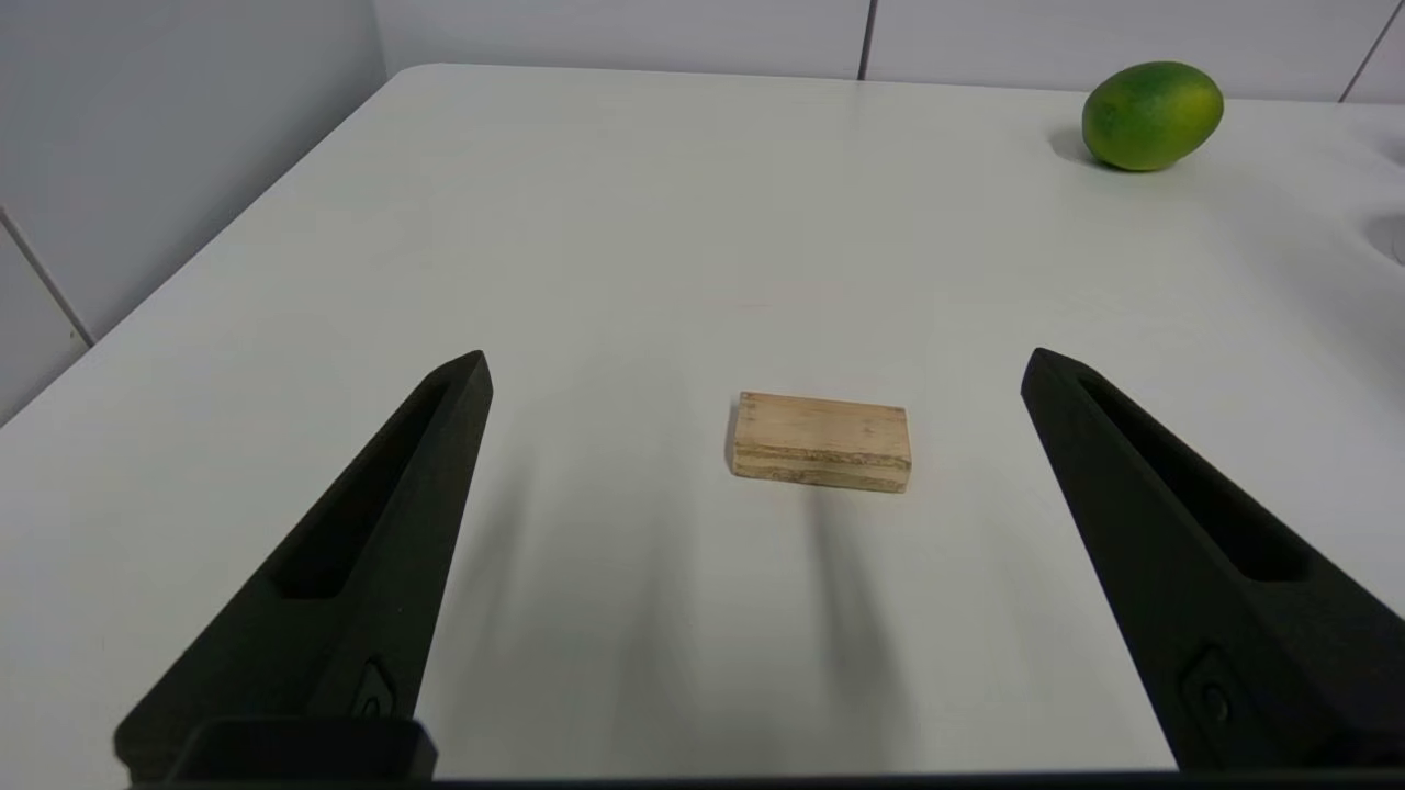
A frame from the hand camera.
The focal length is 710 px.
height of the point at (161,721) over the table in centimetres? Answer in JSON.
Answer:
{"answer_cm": 12.0}
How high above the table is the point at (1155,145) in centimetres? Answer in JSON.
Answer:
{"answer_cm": 2.3}
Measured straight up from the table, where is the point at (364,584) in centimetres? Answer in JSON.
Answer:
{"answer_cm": 11.8}
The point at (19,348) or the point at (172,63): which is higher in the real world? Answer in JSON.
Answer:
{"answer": "point at (172,63)"}
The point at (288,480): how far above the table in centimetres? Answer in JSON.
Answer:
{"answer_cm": 0.0}
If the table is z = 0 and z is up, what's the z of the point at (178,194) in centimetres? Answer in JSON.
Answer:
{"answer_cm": 2.2}
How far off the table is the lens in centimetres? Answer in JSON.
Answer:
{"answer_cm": 18.3}
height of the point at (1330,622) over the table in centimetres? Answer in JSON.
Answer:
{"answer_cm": 12.3}
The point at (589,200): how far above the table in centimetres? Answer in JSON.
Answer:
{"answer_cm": 0.0}
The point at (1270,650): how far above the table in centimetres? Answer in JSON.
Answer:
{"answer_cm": 12.2}
